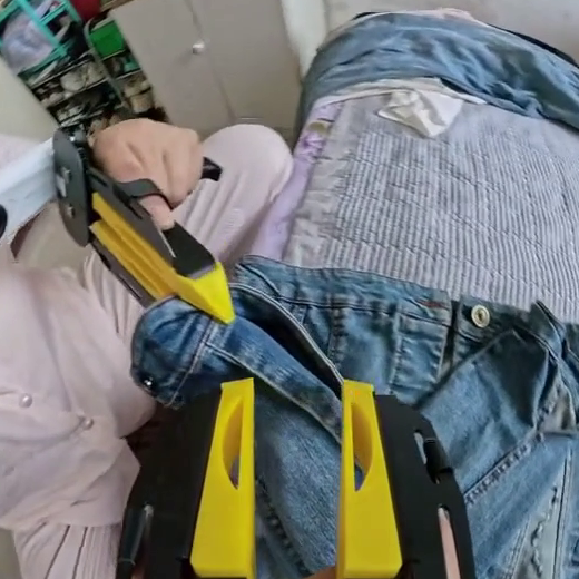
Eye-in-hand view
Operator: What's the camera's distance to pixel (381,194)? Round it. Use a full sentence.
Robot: Measured from the camera, pixel (381,194) is 36 cm away.
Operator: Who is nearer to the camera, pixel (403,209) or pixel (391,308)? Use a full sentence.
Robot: Depth-wise, of pixel (403,209) and pixel (391,308), the nearer is pixel (391,308).
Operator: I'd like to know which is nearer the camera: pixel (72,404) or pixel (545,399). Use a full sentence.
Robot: Between pixel (72,404) and pixel (545,399), the one closer to the camera is pixel (545,399).
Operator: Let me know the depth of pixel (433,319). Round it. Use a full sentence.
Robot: The estimated depth of pixel (433,319) from the camera is 26 cm.
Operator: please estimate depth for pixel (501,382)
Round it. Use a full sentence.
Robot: The depth of pixel (501,382) is 23 cm.
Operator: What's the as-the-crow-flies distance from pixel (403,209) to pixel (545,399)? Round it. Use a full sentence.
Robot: Measured point to point, pixel (403,209) and pixel (545,399) are 24 cm apart.
